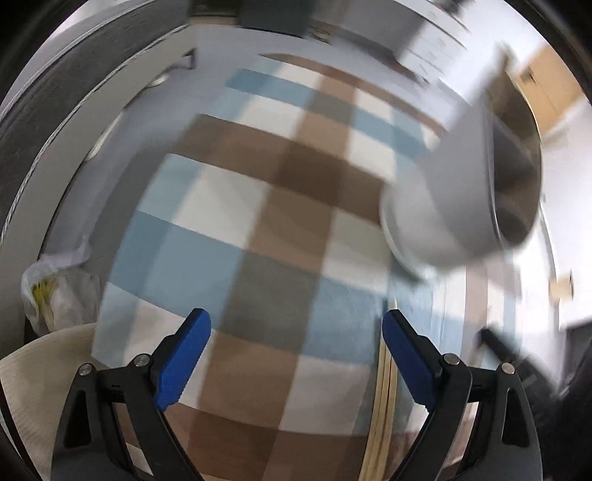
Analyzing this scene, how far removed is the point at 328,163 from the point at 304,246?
0.092 metres

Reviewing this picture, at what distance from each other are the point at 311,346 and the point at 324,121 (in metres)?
0.234

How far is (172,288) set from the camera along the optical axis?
143 millimetres

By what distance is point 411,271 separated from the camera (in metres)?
0.189

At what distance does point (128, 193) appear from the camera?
0.479 m

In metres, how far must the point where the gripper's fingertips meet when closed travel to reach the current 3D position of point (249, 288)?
0.043

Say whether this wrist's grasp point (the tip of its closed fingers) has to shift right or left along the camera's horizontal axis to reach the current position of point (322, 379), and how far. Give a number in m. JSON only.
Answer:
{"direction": "right", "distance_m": 0.020}

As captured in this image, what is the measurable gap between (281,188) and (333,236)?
6.0 centimetres

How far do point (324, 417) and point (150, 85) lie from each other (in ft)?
3.671

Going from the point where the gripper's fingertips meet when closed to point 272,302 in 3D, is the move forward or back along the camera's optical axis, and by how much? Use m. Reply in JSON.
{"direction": "forward", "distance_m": 0.027}

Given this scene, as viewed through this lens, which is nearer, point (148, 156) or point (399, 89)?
point (148, 156)

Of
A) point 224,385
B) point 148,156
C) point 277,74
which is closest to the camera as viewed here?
point 224,385

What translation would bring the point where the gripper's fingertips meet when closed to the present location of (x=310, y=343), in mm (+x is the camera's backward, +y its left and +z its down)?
(-24, -11, 31)

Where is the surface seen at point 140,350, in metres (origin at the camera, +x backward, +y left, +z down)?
(-0.122, 0.109, 0.070)

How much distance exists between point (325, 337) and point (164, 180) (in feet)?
0.601

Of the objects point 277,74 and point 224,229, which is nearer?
point 224,229

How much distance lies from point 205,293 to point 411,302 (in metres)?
0.174

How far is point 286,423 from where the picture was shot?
0.430 feet

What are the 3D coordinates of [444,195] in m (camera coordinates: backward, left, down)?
(-0.127, -0.100, -0.039)

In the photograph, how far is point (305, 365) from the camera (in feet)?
0.489

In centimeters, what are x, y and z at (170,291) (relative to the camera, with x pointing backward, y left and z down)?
(-14.2, 8.8, 2.8)

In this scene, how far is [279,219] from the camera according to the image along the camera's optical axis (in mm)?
179

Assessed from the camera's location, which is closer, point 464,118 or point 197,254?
point 464,118

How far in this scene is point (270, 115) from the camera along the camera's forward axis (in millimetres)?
216

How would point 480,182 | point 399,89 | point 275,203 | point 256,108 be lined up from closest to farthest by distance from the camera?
point 480,182, point 275,203, point 256,108, point 399,89

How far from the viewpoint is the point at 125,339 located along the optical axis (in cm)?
12.1

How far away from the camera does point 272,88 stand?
235 mm
